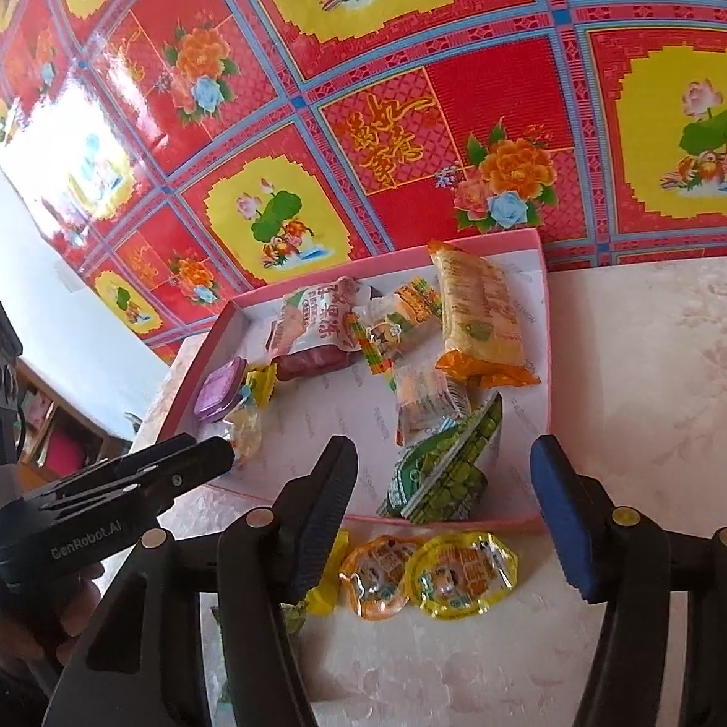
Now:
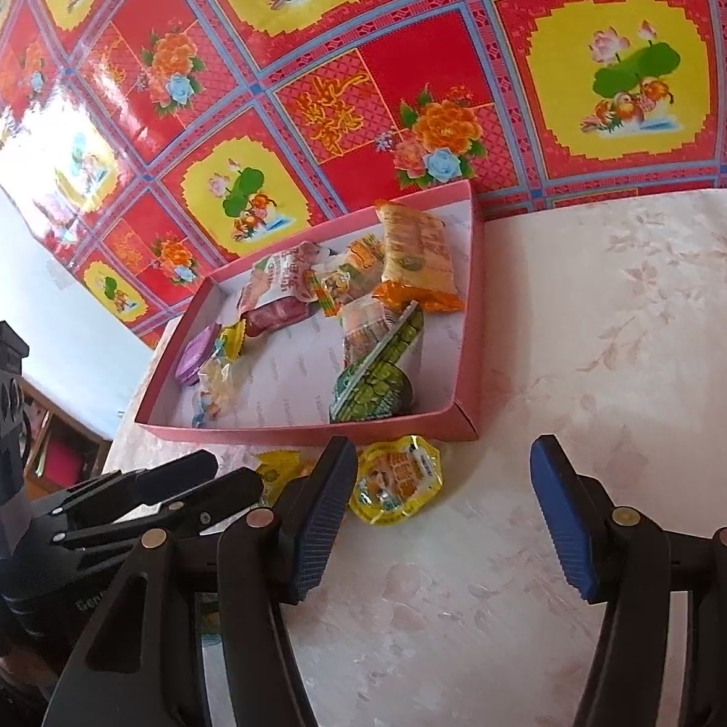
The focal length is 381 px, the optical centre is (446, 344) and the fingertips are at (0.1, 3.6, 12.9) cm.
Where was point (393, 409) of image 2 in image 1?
[470, 514]
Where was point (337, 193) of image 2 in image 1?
[385, 229]
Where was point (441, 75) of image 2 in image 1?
[519, 110]
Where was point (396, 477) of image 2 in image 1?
[466, 577]
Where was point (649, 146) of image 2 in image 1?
[723, 207]
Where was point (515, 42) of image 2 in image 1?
[605, 82]
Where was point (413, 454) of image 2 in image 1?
[484, 553]
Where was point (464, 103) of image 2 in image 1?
[541, 144]
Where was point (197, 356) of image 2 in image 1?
[220, 394]
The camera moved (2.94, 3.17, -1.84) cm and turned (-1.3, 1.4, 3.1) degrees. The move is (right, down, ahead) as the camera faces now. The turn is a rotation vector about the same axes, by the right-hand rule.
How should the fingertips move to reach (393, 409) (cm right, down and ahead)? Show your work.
In image 1: (470, 514)
Lens distortion: too large to triangulate
Depth by eye ≈ 14.8 cm
Right of the camera = (x - centre x) · depth / focal length = (393 - 446) · 14.8 / 381 = -2.1 cm
Down from the camera = (y - centre y) · depth / focal length = (409 - 344) · 14.8 / 381 = 2.5 cm
From the fingertips = (right, down, depth) - fingertips = (-2.1, 2.5, 14.8) - (0.1, 3.6, 12.9) = (-2.2, -1.1, 1.9) cm
Would closing now pinch that exact spot? no
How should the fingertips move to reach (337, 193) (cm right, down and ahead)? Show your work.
In image 1: (385, 229)
Lens distortion: too large to triangulate
Depth by eye ≈ 25.7 cm
Right of the camera ≈ -8.0 cm
Down from the camera ≈ -11.1 cm
From the fingertips = (right, down, depth) - fingertips = (-8.0, -11.1, 25.7) - (0.1, 3.6, 12.9) = (-8.1, -14.7, 12.8) cm
Would closing now pinch that exact spot? no
